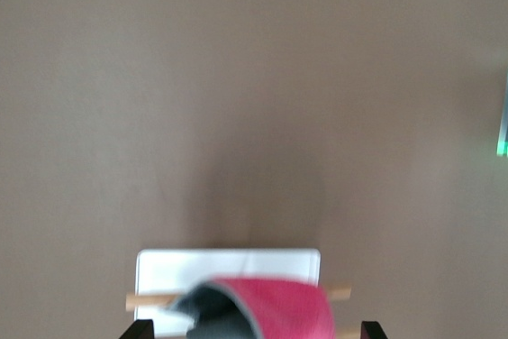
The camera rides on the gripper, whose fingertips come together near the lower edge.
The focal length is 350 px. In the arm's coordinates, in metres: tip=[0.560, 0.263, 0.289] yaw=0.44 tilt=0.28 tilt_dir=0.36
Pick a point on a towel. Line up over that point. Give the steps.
Towel: at (287, 322)
Where the gripper would land: (210, 221)
Error right in the picture ≈ 0.045 m
Error up in the picture ≈ -0.053 m
Picture right, in the arm's axes = (cos(yaw), sin(yaw)) = (cos(0.44), sin(0.44)) = (0.905, 0.426)
Picture up, in the arm's axes = (-sin(yaw), cos(yaw)) = (-0.426, 0.905)
Move = error right * picture right + error up * picture up = 0.045 * (0.905, 0.426) + (-0.053) * (-0.426, 0.905) = (0.063, -0.029) m
New position = tip + move = (0.560, 0.263) + (0.063, -0.029) = (0.623, 0.234) m
Length of the move = sqrt(0.063^2 + (-0.029)^2) = 0.069 m
Lined up before the move (within 0.02 m)? 0.069 >= 0.02, so no
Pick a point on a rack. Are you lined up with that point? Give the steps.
Rack: at (229, 265)
Where the gripper would land: (210, 221)
Error right in the picture ≈ 0.021 m
Error up in the picture ≈ -0.057 m
Picture right, in the arm's axes = (cos(yaw), sin(yaw)) = (cos(0.44), sin(0.44)) = (0.905, 0.426)
Picture up, in the arm's axes = (-sin(yaw), cos(yaw)) = (-0.426, 0.905)
Move = error right * picture right + error up * picture up = 0.021 * (0.905, 0.426) + (-0.057) * (-0.426, 0.905) = (0.043, -0.043) m
New position = tip + move = (0.560, 0.263) + (0.043, -0.043) = (0.603, 0.220) m
Length of the move = sqrt(0.043^2 + (-0.043)^2) = 0.061 m
Lined up (within 0.02 m)? 0.061 >= 0.02, so no
